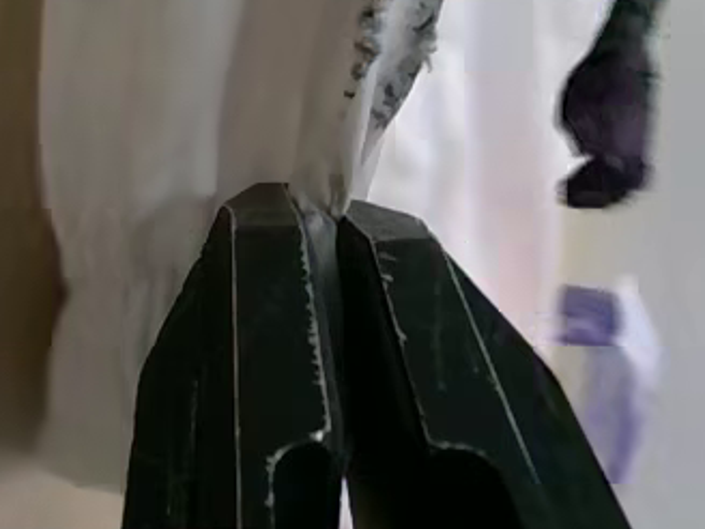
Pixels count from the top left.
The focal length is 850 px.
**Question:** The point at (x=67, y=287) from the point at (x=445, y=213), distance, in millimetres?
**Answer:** They're about 119 mm apart.

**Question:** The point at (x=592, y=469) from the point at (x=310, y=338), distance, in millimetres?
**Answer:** They're about 22 mm apart.

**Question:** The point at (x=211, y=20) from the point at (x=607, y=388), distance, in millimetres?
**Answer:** They're about 461 mm apart.

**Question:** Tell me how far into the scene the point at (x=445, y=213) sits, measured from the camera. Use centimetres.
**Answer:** Depth: 20 cm.

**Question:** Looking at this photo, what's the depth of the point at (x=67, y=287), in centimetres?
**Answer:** That's 10 cm.

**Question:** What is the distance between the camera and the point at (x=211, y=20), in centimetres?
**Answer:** I'd estimate 9 cm.

